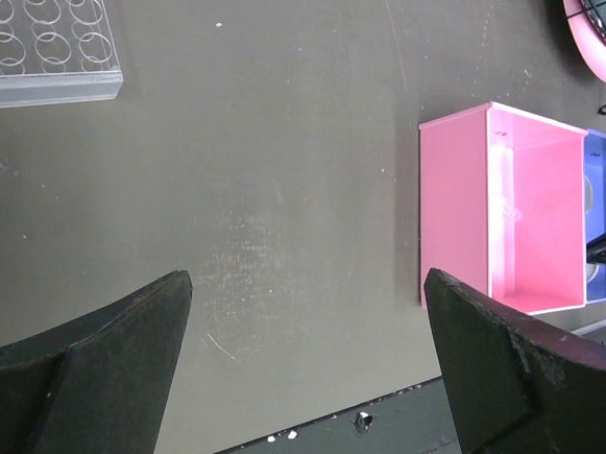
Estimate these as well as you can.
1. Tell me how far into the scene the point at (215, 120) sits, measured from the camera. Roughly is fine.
27 cm.
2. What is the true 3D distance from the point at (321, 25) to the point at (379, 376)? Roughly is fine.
29 cm.
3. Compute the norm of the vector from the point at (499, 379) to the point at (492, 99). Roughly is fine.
41 cm.
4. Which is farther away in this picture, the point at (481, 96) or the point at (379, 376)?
The point at (481, 96).
